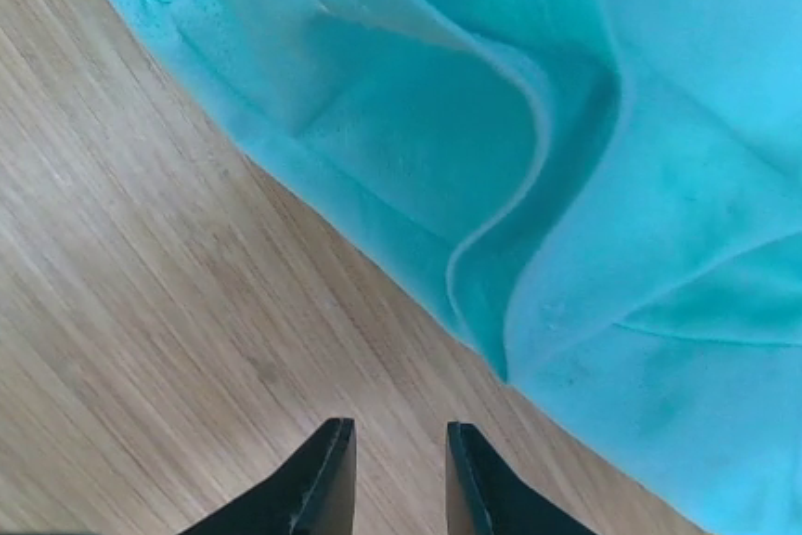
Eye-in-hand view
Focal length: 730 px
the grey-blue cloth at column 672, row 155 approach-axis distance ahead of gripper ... 7.3 centimetres
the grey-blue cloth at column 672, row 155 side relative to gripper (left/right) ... right
